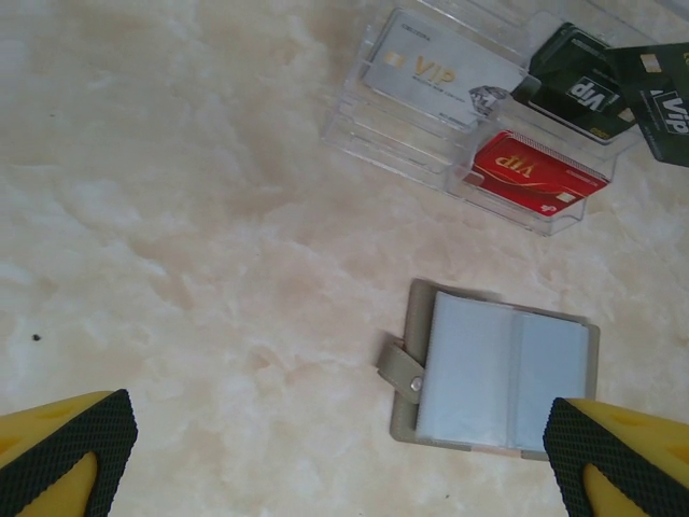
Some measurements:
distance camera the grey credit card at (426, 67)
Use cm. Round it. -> About 26 centimetres
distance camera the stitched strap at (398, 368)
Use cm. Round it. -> About 27 centimetres
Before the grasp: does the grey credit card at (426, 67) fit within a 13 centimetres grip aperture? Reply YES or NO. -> YES
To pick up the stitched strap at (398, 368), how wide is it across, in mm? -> About 21 millimetres
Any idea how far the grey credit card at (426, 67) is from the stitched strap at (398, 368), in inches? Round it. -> About 7 inches
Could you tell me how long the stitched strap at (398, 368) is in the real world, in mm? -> About 33 millimetres
